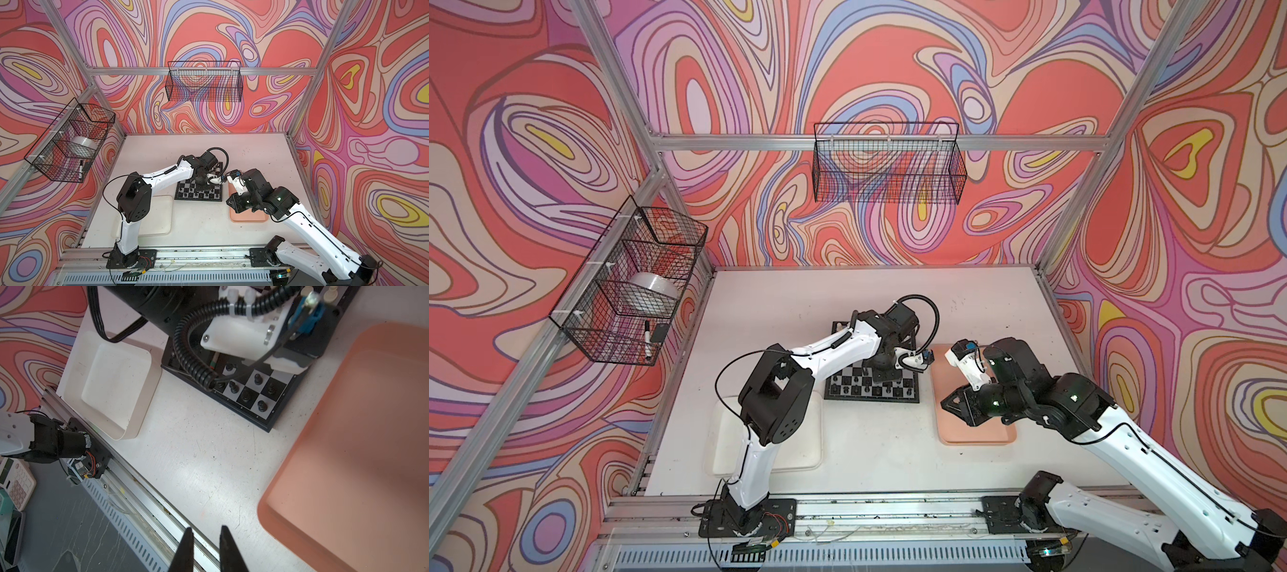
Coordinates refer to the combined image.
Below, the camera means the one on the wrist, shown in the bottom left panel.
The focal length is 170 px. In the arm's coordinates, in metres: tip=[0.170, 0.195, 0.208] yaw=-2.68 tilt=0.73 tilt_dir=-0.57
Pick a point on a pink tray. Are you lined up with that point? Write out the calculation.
Pink tray: at (365, 444)
Going straight down, the gripper lands at: (255, 489)
Offset right in the image ~ 0.141 m
Offset up in the image ~ 0.059 m
Image right, in the arm's axes = (cos(yaw), sin(yaw)) = (cos(-2.68), sin(-2.68)) = (-0.895, -0.445)
Image up, in the arm's axes = (-sin(yaw), cos(yaw)) = (0.445, -0.895)
Move = offset right * image right + offset up * image up = 0.141 * (-0.895, -0.445) + 0.059 * (0.445, -0.895) = (-0.100, -0.116) m
New position = tip + move = (0.170, 0.195) + (-0.100, -0.116) = (0.070, 0.079) m
Length of the move = sqrt((-0.100)**2 + (-0.116)**2) = 0.153 m
Lined up (within 0.02 m)? 0.153 >= 0.02, so no
